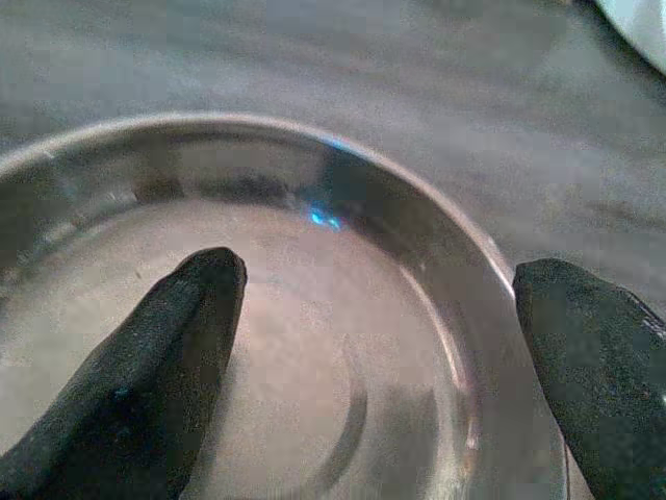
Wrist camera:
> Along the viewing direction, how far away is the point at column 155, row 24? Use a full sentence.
In camera coordinates, the point at column 155, row 24 has a depth of 20.8 cm.
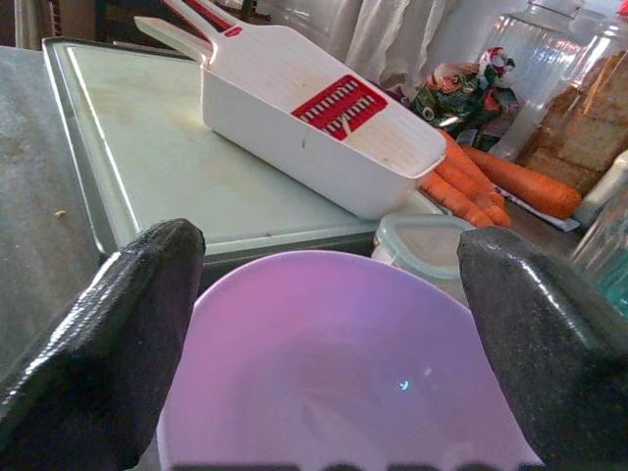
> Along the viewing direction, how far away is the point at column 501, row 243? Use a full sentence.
In camera coordinates, the point at column 501, row 243 has a depth of 8.4 cm.
